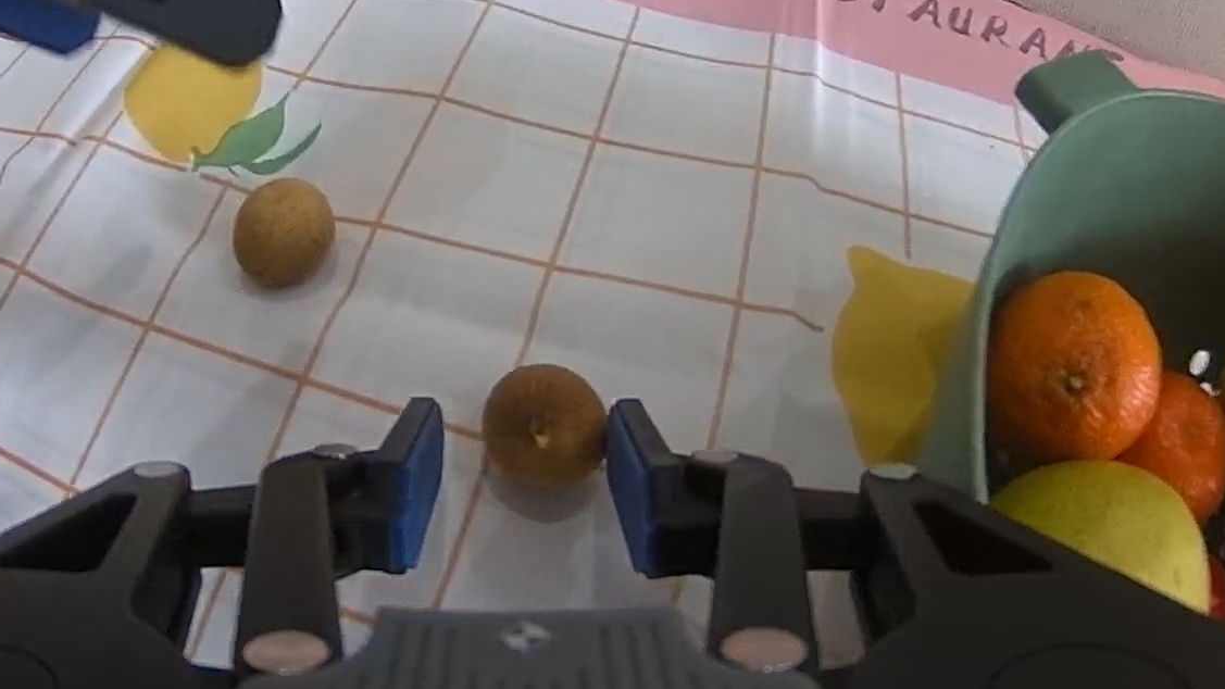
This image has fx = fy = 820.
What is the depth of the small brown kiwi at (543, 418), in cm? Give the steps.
True span ~ 2.2 cm
Endpoints: (541, 484), (545, 364)
Span in pixels = sqrt((545 - 541)**2 + (484 - 364)**2) = 120 px
Depth = focal length * true span / span in pixels = 820 * 2.2 / 120 = 15.0 cm
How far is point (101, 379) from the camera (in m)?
0.19
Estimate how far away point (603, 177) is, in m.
0.23
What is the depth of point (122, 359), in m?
0.20
